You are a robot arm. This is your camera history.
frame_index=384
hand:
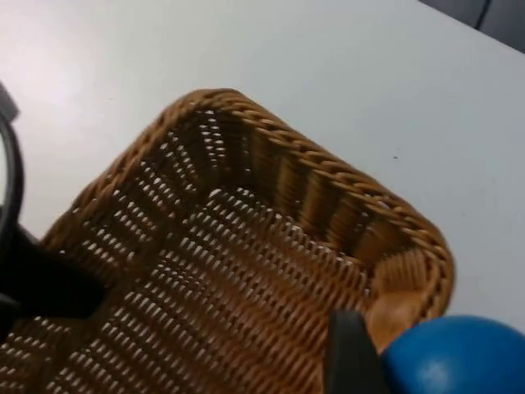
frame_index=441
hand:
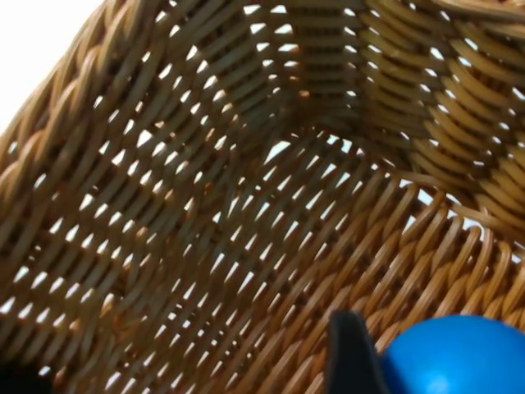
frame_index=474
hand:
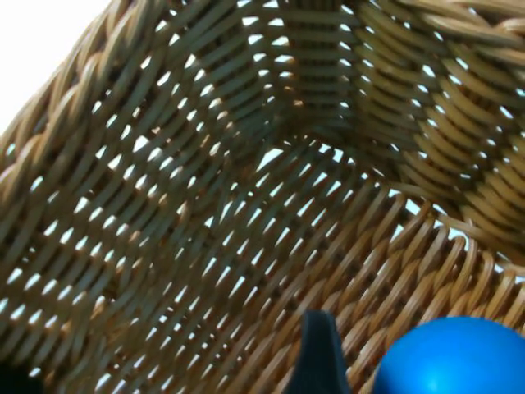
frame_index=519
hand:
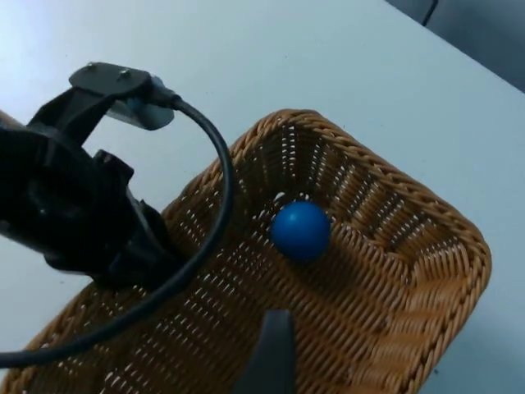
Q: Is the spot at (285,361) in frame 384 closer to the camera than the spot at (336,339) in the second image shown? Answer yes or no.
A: No.
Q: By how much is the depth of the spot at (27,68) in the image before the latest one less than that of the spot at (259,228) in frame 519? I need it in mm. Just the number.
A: 145
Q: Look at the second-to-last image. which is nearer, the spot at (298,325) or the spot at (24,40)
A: spot at (298,325)
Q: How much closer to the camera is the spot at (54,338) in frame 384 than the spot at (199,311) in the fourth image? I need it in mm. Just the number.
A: 66
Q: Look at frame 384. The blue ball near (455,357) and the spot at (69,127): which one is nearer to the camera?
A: blue ball near (455,357)
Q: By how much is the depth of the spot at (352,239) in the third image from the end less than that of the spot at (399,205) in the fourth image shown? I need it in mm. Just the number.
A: 202
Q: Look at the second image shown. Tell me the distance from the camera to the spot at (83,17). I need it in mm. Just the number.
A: 308
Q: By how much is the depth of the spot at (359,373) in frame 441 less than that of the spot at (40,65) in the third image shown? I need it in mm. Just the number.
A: 222
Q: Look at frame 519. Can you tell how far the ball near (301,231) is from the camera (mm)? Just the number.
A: 404
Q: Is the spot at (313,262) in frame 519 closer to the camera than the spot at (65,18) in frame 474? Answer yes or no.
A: No.
